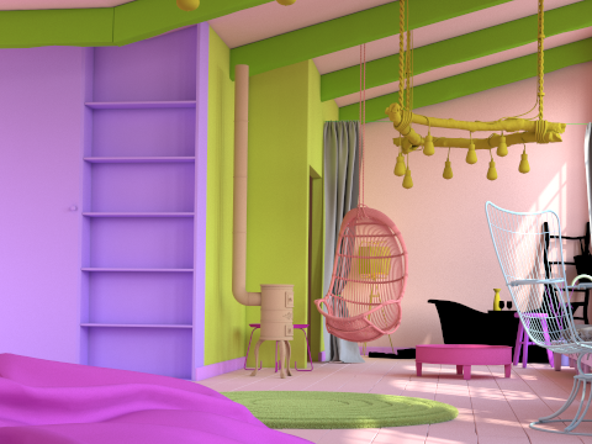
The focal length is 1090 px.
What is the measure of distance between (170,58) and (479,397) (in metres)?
3.98

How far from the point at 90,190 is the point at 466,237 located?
6183 mm

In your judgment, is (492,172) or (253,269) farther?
(253,269)

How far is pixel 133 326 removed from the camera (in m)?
9.15

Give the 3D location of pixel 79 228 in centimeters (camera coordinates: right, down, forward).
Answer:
(-184, 6, 926)

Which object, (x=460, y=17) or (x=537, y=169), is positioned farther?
(x=537, y=169)

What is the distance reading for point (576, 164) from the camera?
14.1 m

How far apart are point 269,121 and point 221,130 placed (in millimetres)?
1352

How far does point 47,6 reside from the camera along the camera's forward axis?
8542 mm

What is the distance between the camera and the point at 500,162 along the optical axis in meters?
14.2

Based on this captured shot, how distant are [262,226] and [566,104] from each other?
16.5 feet

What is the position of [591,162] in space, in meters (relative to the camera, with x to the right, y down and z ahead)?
(3.29, -0.66, 12.25)

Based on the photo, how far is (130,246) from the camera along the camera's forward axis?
31.0 feet

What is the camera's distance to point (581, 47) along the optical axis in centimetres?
1401

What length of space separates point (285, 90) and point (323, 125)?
57.9 inches

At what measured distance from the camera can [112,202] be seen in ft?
31.1

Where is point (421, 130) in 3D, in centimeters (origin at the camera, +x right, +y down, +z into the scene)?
(164, -120, 1440)

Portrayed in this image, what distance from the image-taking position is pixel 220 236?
10.0 metres

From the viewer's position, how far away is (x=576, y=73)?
1417 centimetres

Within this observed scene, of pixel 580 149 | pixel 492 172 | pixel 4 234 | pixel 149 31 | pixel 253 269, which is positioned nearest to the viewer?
pixel 149 31

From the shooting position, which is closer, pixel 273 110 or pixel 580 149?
pixel 273 110

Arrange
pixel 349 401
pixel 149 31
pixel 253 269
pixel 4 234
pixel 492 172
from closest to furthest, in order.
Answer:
pixel 349 401
pixel 149 31
pixel 4 234
pixel 492 172
pixel 253 269

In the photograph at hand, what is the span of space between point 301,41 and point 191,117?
1.55m
